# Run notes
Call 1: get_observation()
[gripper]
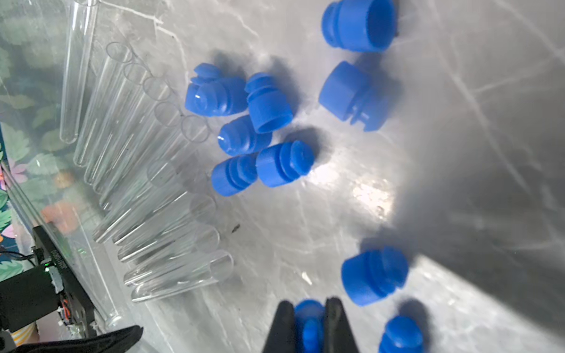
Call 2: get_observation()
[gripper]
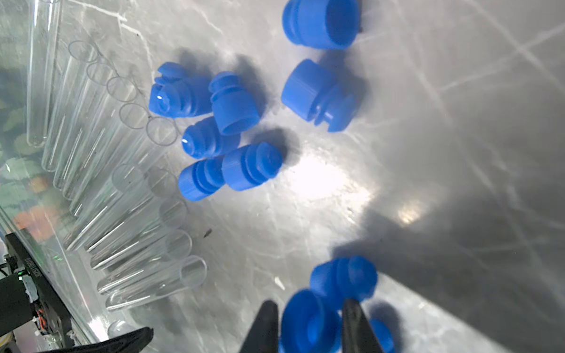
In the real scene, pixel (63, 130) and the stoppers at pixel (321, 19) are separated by twenty-six centimetres, point to point.
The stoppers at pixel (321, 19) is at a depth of eight centimetres.
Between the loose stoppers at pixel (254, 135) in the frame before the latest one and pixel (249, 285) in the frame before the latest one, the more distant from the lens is pixel (249, 285) in the frame before the latest one.
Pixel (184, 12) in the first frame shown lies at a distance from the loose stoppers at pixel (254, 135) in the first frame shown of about seven centimetres.
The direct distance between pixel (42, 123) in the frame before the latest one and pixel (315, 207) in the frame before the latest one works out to thirty-nine centimetres.
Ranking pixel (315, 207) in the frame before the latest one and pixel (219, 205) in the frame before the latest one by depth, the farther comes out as pixel (219, 205) in the frame before the latest one.
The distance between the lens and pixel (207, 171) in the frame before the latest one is eighteen centimetres.
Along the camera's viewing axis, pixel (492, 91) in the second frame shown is seven centimetres out.
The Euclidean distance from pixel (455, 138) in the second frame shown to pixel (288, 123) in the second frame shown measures six centimetres.
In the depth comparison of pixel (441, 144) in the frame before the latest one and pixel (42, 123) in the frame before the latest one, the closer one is pixel (441, 144) in the frame before the latest one.
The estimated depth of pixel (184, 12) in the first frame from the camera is fifteen centimetres.
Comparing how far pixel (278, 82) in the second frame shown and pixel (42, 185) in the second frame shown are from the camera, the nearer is pixel (278, 82) in the second frame shown.
